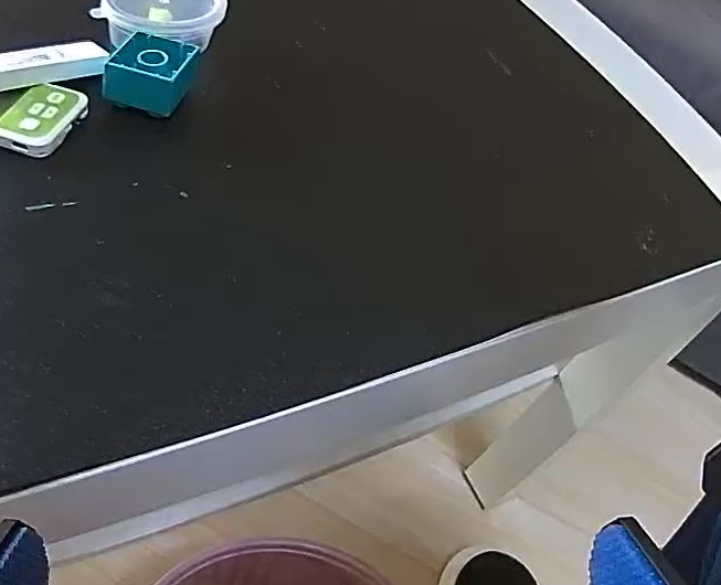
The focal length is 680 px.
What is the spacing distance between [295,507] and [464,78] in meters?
0.454

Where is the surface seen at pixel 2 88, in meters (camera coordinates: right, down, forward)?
(-0.144, -0.086, 0.241)

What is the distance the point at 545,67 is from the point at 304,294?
10.49 inches

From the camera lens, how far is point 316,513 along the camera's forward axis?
650 mm

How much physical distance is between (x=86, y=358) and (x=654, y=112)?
39.3 cm

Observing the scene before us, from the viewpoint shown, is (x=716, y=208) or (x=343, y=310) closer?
(x=343, y=310)

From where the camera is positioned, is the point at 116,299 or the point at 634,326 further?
the point at 634,326

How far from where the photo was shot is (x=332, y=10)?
0.374 metres

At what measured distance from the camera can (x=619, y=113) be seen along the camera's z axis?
40.1cm

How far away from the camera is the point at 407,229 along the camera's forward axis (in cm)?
26.9

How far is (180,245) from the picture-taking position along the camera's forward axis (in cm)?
23.0

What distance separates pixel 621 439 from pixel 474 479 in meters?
0.242

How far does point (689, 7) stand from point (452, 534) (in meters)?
0.667

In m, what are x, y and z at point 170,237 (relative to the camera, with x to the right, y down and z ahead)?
(-0.066, -0.020, 0.232)

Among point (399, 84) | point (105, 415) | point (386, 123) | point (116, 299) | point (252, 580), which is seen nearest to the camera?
point (105, 415)

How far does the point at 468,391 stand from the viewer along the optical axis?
27.0 centimetres

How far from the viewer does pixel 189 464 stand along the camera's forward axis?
0.195 m

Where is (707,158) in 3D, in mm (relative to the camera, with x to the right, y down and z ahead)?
(233, -93, 410)

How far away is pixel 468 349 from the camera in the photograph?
239mm

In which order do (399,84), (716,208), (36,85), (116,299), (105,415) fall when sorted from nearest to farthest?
(105,415)
(116,299)
(36,85)
(399,84)
(716,208)

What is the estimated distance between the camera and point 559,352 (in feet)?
0.965

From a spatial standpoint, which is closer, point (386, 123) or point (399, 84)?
point (386, 123)
